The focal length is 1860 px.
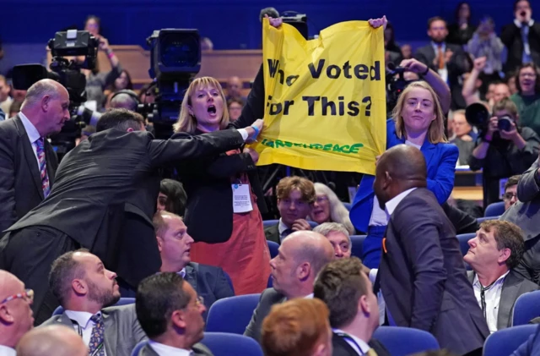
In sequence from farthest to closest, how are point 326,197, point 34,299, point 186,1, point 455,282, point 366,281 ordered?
point 186,1 → point 326,197 → point 34,299 → point 455,282 → point 366,281

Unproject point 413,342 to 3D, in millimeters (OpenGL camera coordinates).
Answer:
(539, -620, -7004)

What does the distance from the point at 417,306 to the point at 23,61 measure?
16293mm

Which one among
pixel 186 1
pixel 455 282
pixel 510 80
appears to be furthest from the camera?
pixel 186 1

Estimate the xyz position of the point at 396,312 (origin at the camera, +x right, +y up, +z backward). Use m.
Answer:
(0.51, -0.54, -7.53)

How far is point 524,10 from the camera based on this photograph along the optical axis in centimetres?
2166

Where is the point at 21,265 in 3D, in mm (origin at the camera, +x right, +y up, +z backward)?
(-1185, -414, -8857)

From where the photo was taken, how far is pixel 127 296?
30.5 ft

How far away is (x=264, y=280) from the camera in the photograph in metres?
10.0

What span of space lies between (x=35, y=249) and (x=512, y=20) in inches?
635

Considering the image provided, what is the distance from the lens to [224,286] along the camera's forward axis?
932 centimetres

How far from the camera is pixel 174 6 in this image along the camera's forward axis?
23.5m

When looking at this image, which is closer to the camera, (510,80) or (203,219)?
(203,219)

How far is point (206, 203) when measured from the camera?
9.63 metres

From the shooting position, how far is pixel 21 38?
23510 mm

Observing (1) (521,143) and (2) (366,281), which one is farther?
(1) (521,143)

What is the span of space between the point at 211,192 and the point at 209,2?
14197mm

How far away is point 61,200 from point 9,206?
711mm

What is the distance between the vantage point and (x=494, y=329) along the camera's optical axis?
9025 mm

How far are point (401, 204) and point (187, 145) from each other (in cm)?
191

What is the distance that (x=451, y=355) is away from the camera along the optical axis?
14.4ft

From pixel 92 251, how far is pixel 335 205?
3.85 metres
